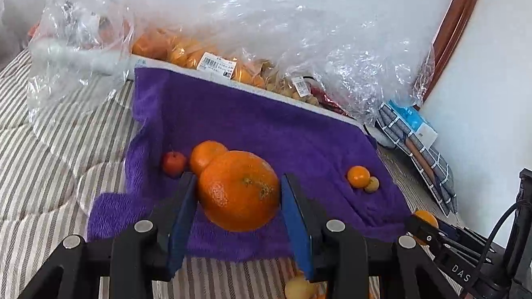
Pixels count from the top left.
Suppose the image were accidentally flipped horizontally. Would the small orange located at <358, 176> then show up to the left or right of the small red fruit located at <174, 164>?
left
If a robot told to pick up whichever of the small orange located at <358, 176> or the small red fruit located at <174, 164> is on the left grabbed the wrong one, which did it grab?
the small orange
